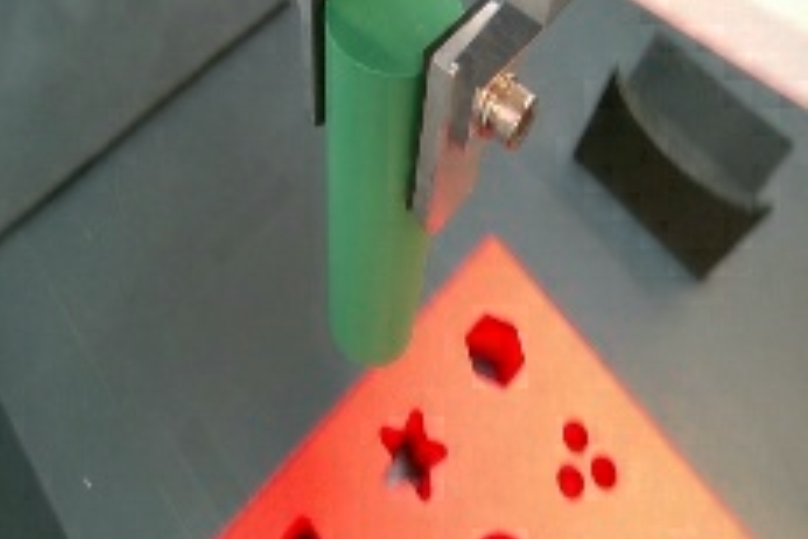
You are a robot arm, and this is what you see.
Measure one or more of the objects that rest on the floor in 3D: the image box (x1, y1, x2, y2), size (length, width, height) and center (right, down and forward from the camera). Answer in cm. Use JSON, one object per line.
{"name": "black curved block", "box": [574, 38, 791, 276], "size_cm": [11.4, 11.0, 6.1], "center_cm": [21.2, -7.7, 42.7]}

